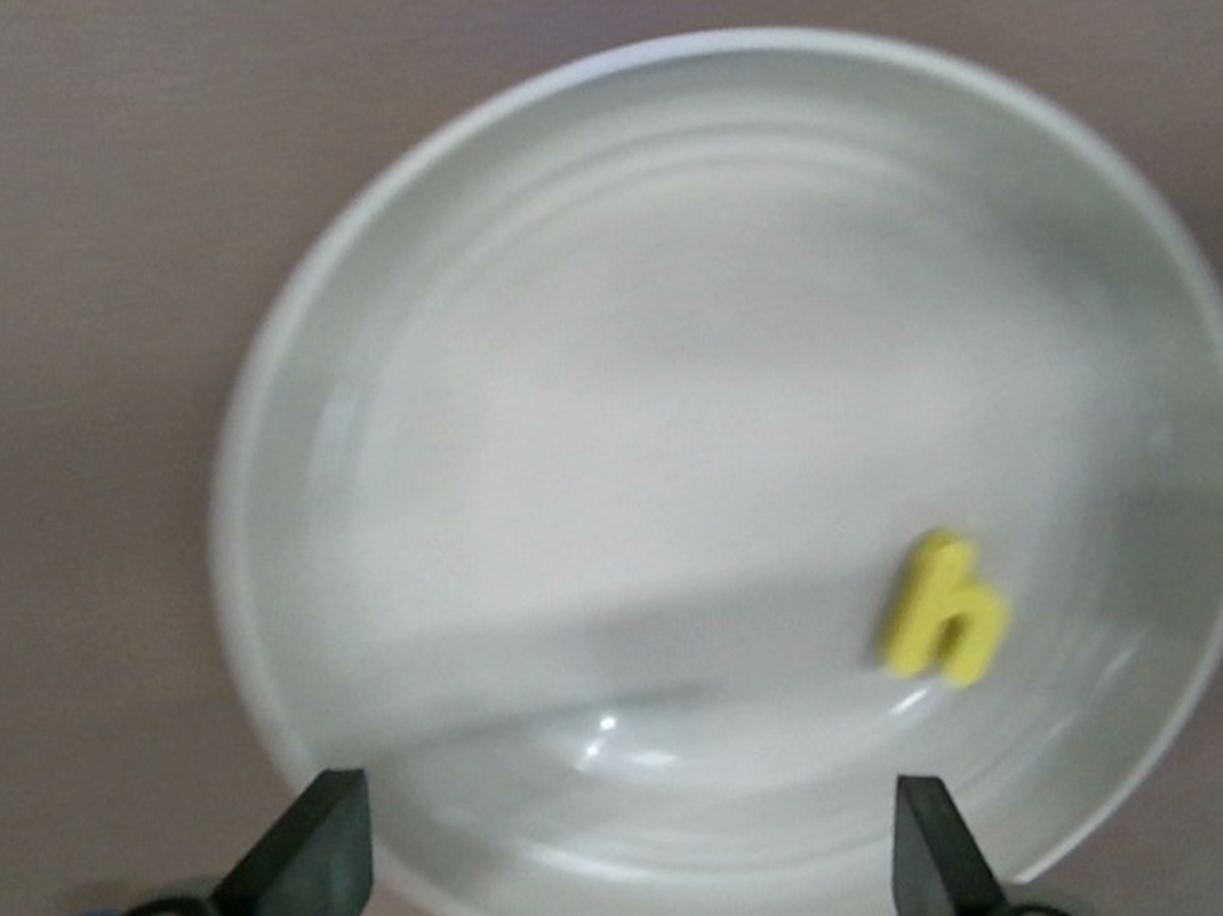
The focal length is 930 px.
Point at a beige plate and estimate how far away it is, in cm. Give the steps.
Position in the image: (531, 315)
Edge pixels: (263, 740), (1204, 269)
Span in the image = √((1204 - 263)² + (740 - 269)²) = 1052 px
True span ≈ 19.5 cm
Distance from the camera = focal length · true span / span in the image = 930 · 19.5 / 1052 = 17.2 cm
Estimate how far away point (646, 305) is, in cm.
18.0
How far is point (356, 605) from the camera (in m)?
0.19
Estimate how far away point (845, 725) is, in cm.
21.6
